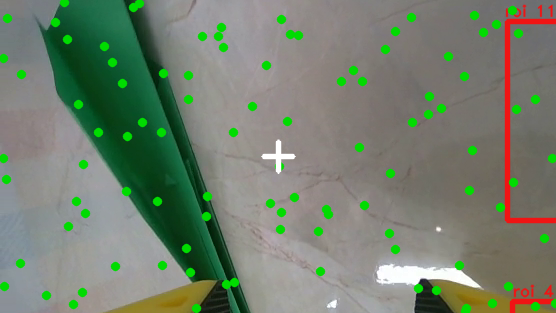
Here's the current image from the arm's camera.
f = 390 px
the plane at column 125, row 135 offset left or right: 9 cm left
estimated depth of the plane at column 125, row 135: 19 cm
